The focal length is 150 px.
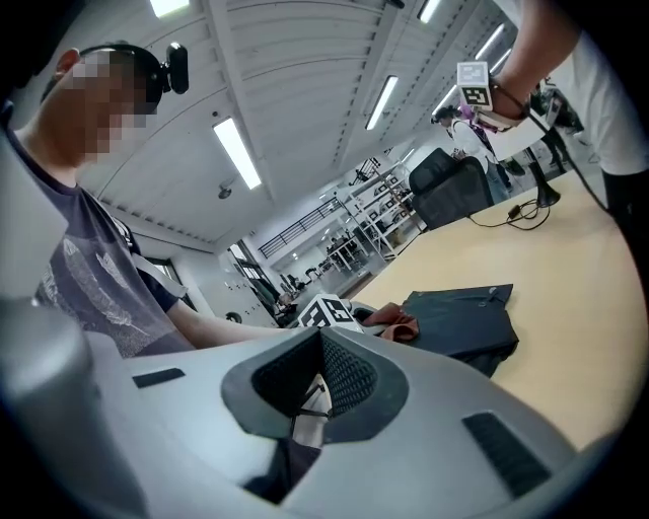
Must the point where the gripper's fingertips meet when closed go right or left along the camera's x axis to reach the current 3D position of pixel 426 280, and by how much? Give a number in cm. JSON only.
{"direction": "right", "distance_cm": 38.2}

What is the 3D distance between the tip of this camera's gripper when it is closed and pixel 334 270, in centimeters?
400.1

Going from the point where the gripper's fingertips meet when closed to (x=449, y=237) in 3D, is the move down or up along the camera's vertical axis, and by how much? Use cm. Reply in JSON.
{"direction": "up", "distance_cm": 13.3}

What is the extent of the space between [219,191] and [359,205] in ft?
9.022

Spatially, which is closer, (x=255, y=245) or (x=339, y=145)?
(x=339, y=145)

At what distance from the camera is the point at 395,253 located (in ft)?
10.439

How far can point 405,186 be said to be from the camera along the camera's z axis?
11.742 feet

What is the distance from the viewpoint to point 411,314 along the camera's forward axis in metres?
0.377

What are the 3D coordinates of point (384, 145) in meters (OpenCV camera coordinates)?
(1.820, -3.193, 3.763)

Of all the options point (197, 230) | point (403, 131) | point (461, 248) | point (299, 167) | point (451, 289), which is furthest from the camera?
point (403, 131)

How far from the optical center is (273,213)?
137.80 inches

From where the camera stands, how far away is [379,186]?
3459 millimetres

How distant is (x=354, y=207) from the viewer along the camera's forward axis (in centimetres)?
362.1

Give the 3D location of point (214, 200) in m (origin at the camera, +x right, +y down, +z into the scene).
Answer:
(-1.791, -0.893, 2.151)

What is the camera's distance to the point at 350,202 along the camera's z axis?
359.3cm

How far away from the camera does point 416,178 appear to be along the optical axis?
84.9cm

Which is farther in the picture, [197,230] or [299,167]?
[299,167]

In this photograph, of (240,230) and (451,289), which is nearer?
(451,289)

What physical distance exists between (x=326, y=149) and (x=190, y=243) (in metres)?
3.283

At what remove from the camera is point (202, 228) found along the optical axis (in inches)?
97.37

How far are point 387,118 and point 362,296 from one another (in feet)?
14.037

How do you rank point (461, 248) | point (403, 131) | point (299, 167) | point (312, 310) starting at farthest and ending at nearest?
point (403, 131)
point (299, 167)
point (461, 248)
point (312, 310)

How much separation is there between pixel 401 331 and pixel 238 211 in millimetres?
3388

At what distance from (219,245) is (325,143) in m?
3.295

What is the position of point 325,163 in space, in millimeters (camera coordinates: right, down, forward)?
(54, -2176, 3371)

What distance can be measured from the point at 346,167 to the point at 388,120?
1680mm

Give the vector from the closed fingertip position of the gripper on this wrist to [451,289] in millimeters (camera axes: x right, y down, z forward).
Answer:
(371, 47, 245)
